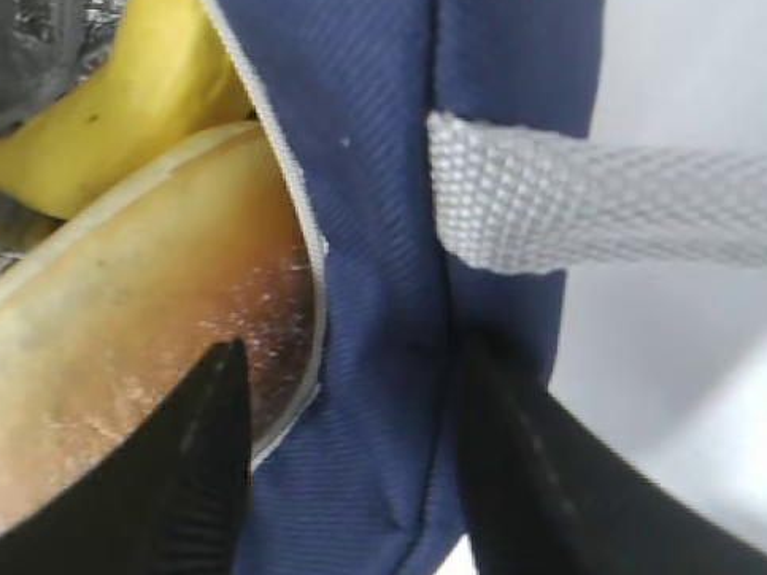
Question: Were the banana at (167, 83) moved across to the gripper's other side, would it appear left of the gripper in the image?
Answer: no

Question: Which of the banana at (167, 83) or the bread at (18, 396) would a wiper moving upward from the image's bottom border reach sooner?
Answer: the bread

Question: As a diptych made by cutting this image in two, which panel shows the banana at (167, 83), right or left?
Answer: left

Question: Which border of the image, left or right, is farther from the bread at (18, 396)?
Answer: right

